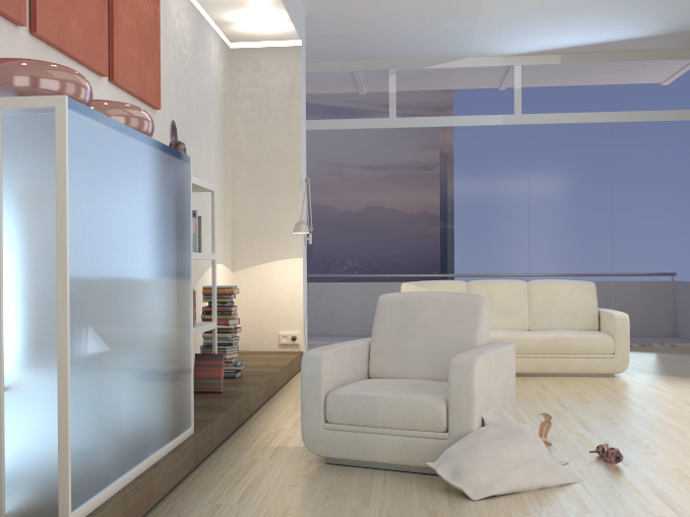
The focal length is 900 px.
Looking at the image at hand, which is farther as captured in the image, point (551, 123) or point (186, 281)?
point (551, 123)

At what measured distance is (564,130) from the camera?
11280mm

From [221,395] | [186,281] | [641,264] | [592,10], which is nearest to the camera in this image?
[186,281]

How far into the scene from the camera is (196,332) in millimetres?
5511

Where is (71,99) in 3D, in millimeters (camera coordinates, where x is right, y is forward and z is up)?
(-892, 2904, 521)

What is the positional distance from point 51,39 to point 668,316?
29.0ft

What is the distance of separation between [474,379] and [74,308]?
2027 millimetres

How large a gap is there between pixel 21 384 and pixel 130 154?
3.51ft

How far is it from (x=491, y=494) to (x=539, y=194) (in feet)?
25.6

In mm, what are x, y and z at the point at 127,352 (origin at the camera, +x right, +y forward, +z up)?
(-845, 3455, -367)

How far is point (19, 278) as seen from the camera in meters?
2.87

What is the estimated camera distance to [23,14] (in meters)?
4.03

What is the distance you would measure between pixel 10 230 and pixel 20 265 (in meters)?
0.12

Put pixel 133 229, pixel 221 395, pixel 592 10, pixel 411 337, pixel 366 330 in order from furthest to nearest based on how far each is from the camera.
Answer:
pixel 366 330, pixel 592 10, pixel 221 395, pixel 411 337, pixel 133 229

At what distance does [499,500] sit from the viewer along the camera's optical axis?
3.87m

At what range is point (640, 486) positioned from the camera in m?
4.14

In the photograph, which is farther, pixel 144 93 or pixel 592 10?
pixel 592 10

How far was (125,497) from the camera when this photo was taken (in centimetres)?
332

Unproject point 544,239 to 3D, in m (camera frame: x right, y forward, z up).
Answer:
(2.45, 11.29, 0.24)

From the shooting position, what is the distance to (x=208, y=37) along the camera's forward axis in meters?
7.98

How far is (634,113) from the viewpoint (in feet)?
36.7

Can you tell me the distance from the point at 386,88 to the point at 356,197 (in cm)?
461

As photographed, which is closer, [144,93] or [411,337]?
[411,337]
